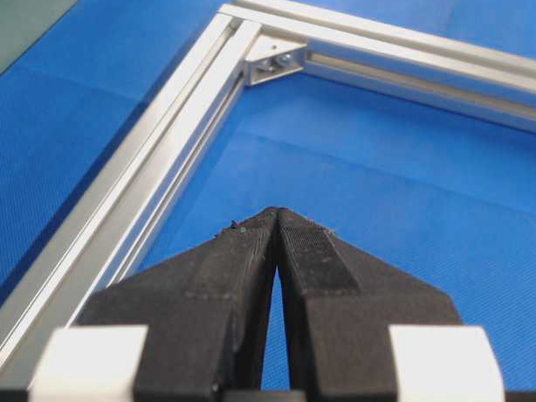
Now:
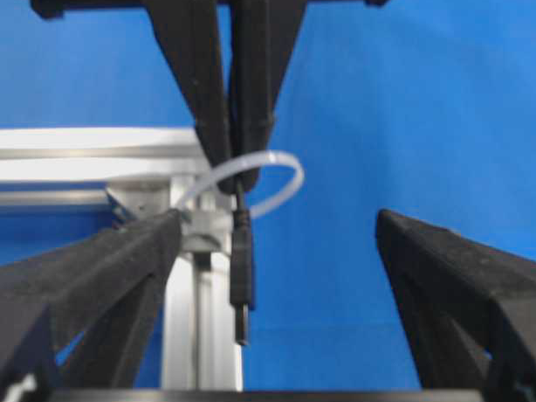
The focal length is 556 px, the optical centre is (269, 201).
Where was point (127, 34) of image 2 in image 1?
out of view
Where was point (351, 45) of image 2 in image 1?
out of view
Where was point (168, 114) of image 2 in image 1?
out of view
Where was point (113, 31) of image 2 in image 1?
out of view
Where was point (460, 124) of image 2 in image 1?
out of view
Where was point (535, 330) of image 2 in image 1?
on the gripper
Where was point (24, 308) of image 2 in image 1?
on the gripper
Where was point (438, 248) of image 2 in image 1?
on the gripper
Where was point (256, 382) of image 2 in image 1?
out of view
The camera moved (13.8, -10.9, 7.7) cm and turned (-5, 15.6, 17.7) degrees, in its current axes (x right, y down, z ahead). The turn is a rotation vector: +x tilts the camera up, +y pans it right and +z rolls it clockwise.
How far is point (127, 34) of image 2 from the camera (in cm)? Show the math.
Match in image 1: out of view, so can't triangulate
Depth by eye ≈ 34.1 cm
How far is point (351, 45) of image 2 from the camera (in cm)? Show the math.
Match in image 1: out of view, so can't triangulate
Depth by eye ≈ 35.0 cm
